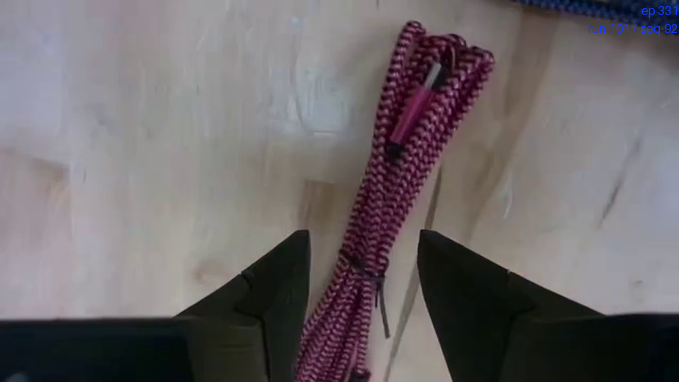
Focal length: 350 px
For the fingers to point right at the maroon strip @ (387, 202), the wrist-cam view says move up.
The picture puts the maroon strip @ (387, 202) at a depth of 10.6 cm.
